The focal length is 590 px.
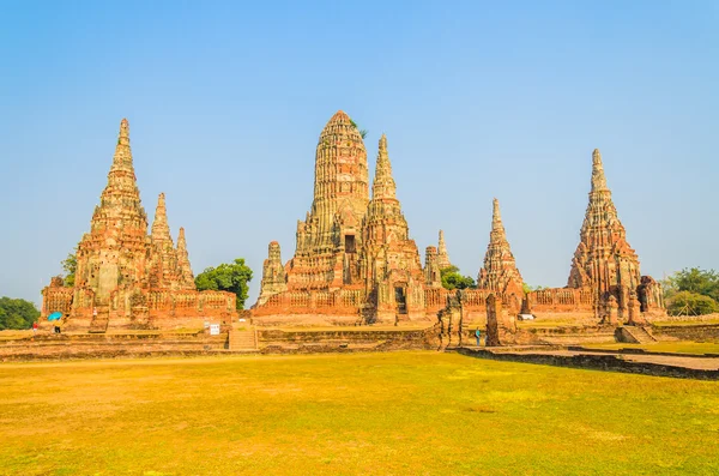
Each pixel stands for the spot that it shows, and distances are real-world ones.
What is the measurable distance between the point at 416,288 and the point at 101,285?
76.0 ft

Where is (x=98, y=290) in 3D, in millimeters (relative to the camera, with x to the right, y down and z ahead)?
(-18533, 3749, 42000)

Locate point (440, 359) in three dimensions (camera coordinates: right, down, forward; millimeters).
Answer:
(2820, 4220, 20594)

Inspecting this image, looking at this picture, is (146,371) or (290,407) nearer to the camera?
(290,407)

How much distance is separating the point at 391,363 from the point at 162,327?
1098 inches

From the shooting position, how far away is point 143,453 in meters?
7.43

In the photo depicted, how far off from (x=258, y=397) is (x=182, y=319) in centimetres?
3342

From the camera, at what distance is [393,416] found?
9570 mm

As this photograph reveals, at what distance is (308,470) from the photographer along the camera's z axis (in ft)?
21.7

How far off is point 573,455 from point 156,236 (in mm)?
55641

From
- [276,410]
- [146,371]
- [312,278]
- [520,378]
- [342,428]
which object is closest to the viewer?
[342,428]

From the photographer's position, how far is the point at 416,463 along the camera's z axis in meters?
6.77

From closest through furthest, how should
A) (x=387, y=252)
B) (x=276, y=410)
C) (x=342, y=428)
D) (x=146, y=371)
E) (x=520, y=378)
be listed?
(x=342, y=428) → (x=276, y=410) → (x=520, y=378) → (x=146, y=371) → (x=387, y=252)

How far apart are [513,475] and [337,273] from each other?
158 ft

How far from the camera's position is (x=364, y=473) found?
6465mm

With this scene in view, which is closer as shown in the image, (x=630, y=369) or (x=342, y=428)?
(x=342, y=428)

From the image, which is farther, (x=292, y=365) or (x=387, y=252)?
(x=387, y=252)

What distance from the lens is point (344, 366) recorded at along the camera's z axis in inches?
732

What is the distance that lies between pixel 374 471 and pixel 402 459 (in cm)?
57

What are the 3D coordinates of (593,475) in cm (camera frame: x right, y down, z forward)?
(246, 249, 621)

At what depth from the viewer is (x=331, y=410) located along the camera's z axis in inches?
403

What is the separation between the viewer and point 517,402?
1073 cm

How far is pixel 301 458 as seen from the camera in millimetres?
7121
